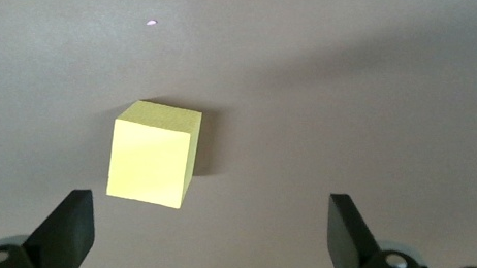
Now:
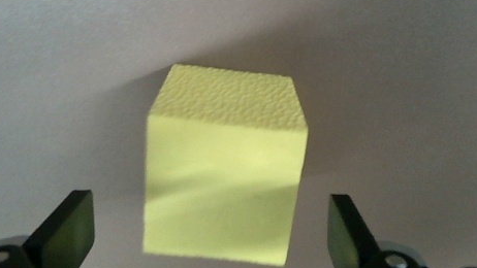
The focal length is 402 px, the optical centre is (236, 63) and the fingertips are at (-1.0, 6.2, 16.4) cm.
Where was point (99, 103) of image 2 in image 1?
[94, 119]
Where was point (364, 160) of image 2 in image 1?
[248, 166]
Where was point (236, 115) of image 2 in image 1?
[159, 124]
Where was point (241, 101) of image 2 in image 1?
[165, 119]
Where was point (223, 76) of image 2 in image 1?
[162, 108]
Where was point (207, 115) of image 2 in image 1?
[144, 123]
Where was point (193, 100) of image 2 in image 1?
[140, 116]
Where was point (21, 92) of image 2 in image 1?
[52, 110]
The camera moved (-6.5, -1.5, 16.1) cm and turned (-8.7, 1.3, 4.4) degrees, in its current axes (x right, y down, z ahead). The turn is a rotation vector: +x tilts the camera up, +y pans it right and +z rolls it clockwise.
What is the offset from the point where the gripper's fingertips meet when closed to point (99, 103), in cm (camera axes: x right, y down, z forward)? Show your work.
In image 1: (94, 119)
Lens distortion: small
With the camera's turn undone = (94, 119) rotated by (8.7, -1.3, -4.4) degrees = (88, 69)
Shift in y = 69 − 103 = -34 px
Pixels from centre = 69 − 63 = 6 px
Depth = (focal length × move down − pixels from centre × move ahead) ÷ shift = (402 × (-1.5) − 6 × 16.1) ÷ (-34) = (-603 − 96.6) ÷ (-34) = -699.6 ÷ (-34) = 20.6 cm
Right of the camera = (x − centre x) × depth ÷ focal length = (99 − 236) × 20.6 ÷ 402 = -7.0 cm
Down from the camera = (y − centre y) × depth ÷ focal length = (103 − 63) × 20.6 ÷ 402 = 2.0 cm
Offset = (right, down, depth) − fingertips = (-7.0, 2.0, 20.6) − (-1.0, 6.2, 16.4) = (-6.0, -4.2, 4.2) cm
Would closing now pinch that exact spot? no
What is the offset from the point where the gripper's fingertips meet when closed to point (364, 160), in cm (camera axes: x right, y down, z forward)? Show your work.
In image 1: (248, 166)
Lens distortion: small
With the camera's turn undone = (248, 166) rotated by (8.7, -1.3, -4.4) degrees = (244, 102)
Shift in x = 244 − 364 = -120 px
Pixels from centre = 244 − 236 = 8 px
Depth = (focal length × move right − pixels from centre × move ahead) ÷ shift = (402 × (-6.5) − 8 × 16.1) ÷ (-120) = (-2613 − 128.8) ÷ (-120) = -2741.8 ÷ (-120) = 22.8 cm
Right of the camera = (x − centre x) × depth ÷ focal length = (364 − 236) × 22.8 ÷ 402 = 7.3 cm
Down from the camera = (y − centre y) × depth ÷ focal length = (160 − 63) × 22.8 ÷ 402 = 5.5 cm
Offset = (right, down, depth) − fingertips = (7.3, 5.5, 22.8) − (-1.0, 6.2, 16.4) = (8.3, -0.7, 6.4) cm
Would closing now pinch that exact spot? no
